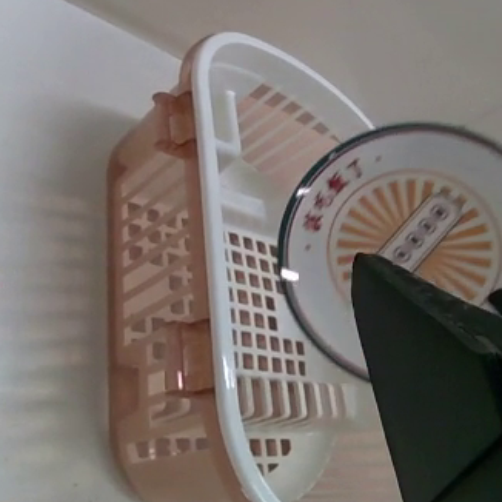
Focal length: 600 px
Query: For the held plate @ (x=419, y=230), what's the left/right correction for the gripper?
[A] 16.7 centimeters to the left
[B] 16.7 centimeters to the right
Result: B
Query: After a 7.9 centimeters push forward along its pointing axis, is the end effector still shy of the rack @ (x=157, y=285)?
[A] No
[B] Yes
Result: B
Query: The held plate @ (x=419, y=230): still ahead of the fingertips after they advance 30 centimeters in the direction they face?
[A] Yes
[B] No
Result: B
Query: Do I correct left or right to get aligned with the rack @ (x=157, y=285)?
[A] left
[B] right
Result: A
